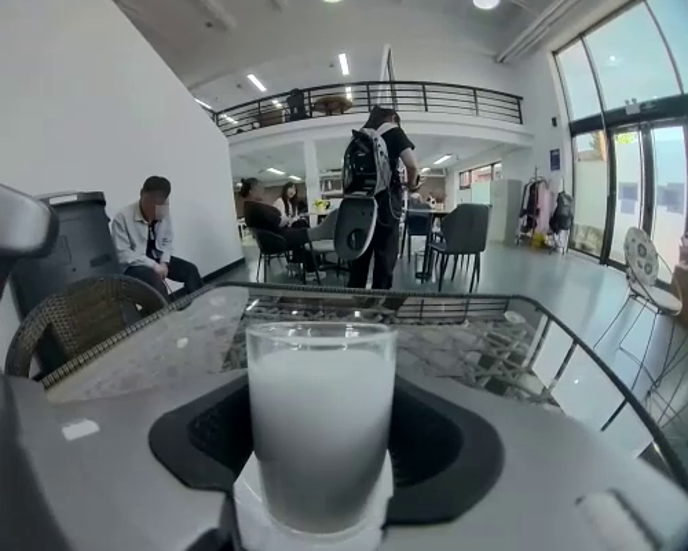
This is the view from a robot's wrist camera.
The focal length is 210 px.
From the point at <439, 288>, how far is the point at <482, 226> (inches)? 24.3
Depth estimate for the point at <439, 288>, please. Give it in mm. 1738
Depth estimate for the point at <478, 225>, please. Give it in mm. 1432
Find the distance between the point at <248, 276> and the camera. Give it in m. 2.418
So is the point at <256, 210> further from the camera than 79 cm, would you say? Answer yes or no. yes
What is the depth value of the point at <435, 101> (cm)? 344.4
